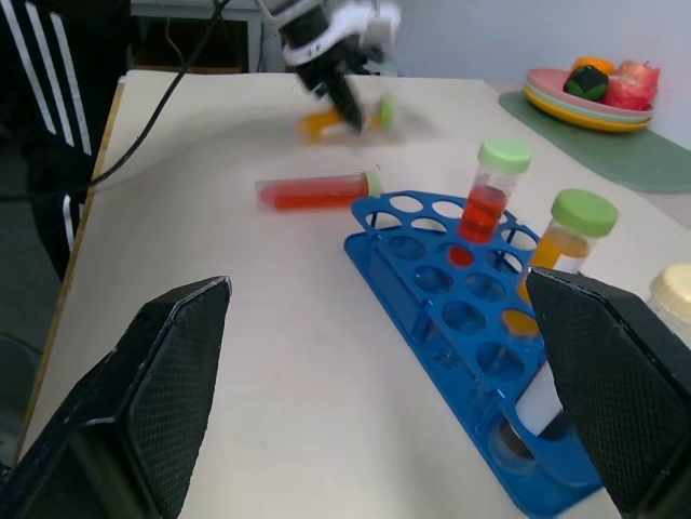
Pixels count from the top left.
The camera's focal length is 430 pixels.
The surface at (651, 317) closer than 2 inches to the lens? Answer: No.
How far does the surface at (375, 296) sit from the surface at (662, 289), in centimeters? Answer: About 18.2 centimeters.
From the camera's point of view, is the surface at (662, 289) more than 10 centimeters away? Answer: Yes.
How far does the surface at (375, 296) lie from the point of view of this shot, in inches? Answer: About 13.0 inches.
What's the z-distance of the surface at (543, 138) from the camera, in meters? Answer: About 0.605 meters.
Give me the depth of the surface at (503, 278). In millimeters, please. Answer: About 296 millimeters.
